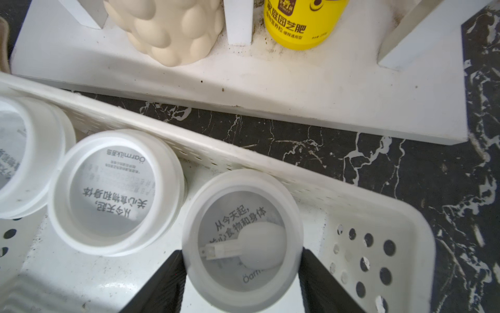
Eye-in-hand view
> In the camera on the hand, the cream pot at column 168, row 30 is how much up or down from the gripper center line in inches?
4.4 inches up.
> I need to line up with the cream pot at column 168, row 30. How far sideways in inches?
2.4 inches to the left.
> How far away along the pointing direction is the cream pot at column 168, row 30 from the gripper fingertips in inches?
4.1 inches.
